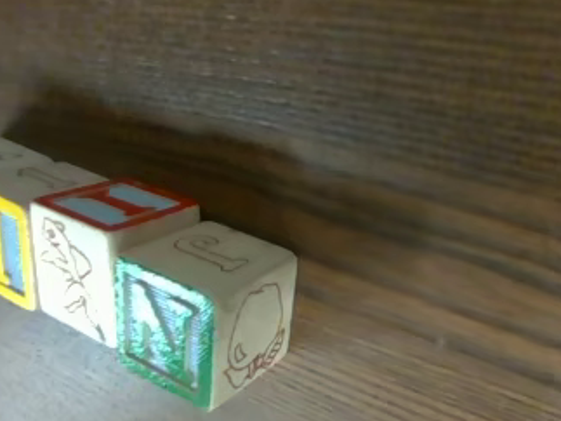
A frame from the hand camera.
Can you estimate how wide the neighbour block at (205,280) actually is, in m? I'd put it at 0.040 meters.
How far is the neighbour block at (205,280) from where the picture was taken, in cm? The depth is 11.7 centimeters.
